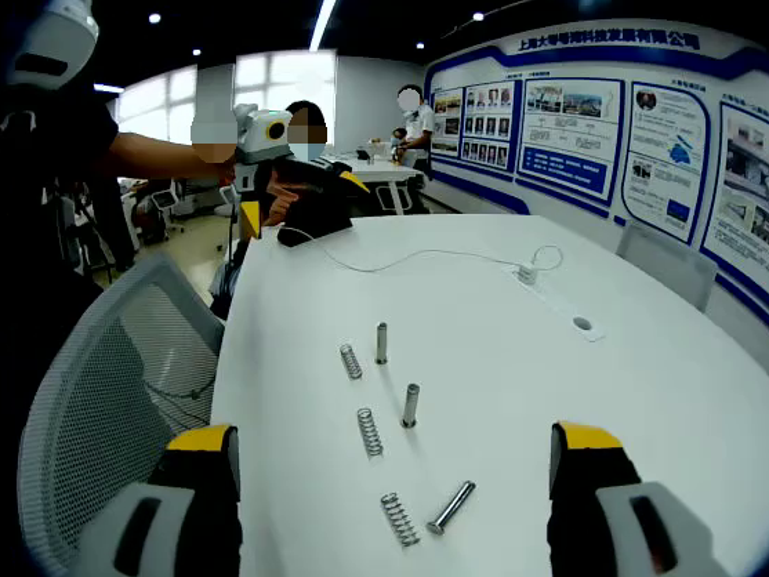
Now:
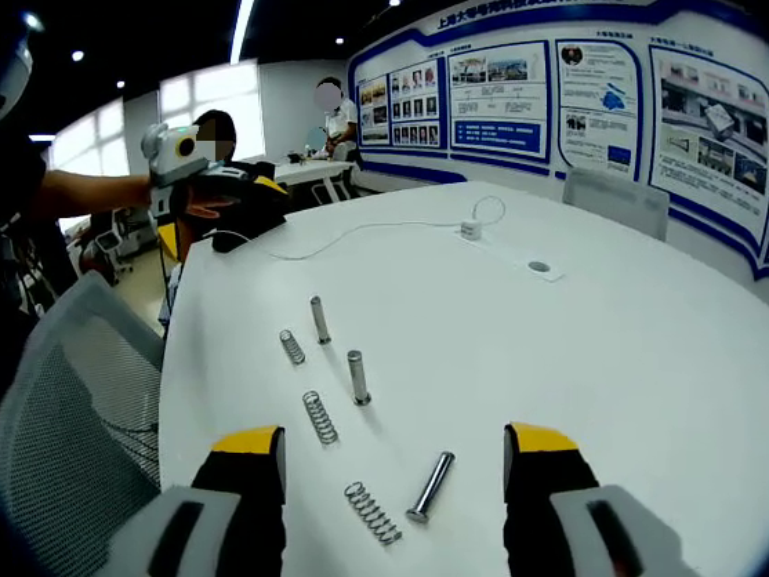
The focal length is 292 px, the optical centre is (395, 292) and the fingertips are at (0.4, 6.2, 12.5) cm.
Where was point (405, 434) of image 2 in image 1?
[440, 458]
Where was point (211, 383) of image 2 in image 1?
[265, 379]
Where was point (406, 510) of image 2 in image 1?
[428, 522]
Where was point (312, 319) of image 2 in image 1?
[375, 341]
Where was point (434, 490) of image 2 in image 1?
[453, 510]
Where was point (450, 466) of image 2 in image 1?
[470, 493]
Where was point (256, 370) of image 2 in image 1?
[313, 377]
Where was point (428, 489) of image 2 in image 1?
[449, 508]
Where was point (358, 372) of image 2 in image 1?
[413, 401]
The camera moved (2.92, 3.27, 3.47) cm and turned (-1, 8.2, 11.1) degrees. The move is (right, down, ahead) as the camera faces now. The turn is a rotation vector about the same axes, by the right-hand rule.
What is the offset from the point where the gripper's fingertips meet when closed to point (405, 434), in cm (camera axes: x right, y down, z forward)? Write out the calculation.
Match in image 1: (440, 458)
Lens distortion: too large to triangulate
Depth ≈ 22.2 cm
Right of the camera ≈ 0.8 cm
Down from the camera ≈ 11.8 cm
Offset = (right, down, depth) - fingertips = (0.8, 11.8, 22.2) - (0.4, 6.2, 12.5) = (0.4, 5.6, 9.7) cm
Between the fingers? no
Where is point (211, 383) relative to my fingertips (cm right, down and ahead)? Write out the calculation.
Match in image 1: (265, 379)
Lens distortion: too large to triangulate
Depth ≈ 26.7 cm
Right of the camera ≈ -20.5 cm
Down from the camera ≈ 10.1 cm
Offset = (right, down, depth) - fingertips = (-20.5, 10.1, 26.7) - (0.4, 6.2, 12.5) = (-20.9, 3.9, 14.2) cm
Between the fingers? no
